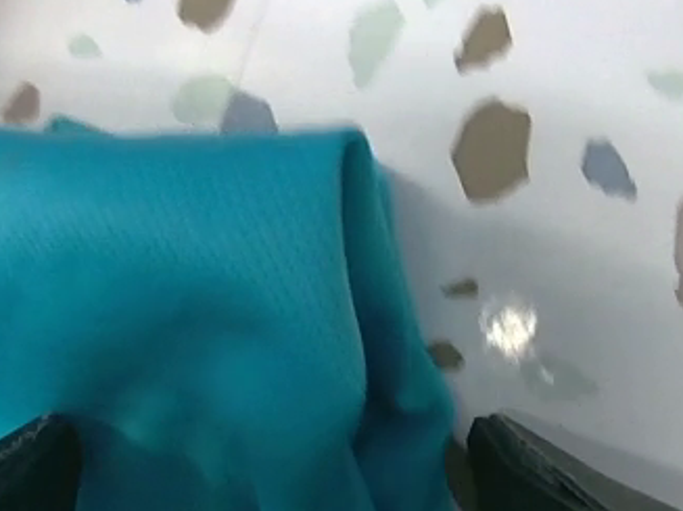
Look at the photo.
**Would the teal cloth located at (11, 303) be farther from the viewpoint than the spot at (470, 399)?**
no

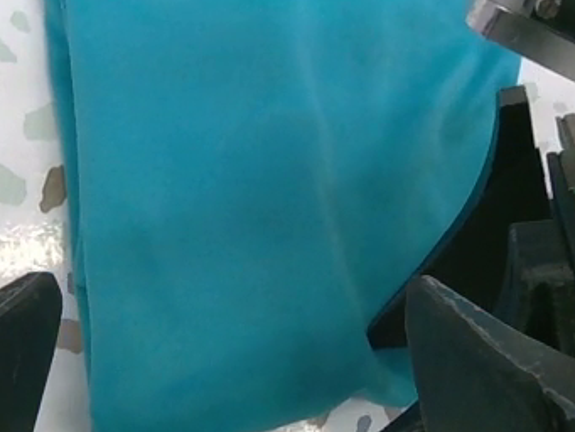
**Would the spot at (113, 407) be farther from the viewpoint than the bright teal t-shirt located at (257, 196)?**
no

